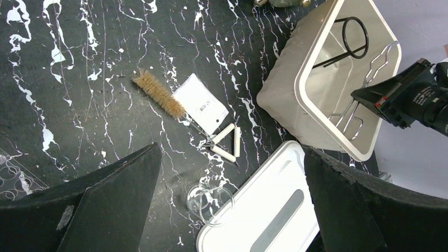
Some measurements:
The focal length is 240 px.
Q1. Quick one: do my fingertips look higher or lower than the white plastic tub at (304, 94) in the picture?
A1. The fingertips are lower in the picture.

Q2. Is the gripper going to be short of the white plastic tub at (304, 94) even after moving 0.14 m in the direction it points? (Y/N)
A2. Y

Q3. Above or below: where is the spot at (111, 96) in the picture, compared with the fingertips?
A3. In the picture, the spot at (111, 96) is above the fingertips.

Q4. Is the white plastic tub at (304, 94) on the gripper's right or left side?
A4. Pretty sure it's right.

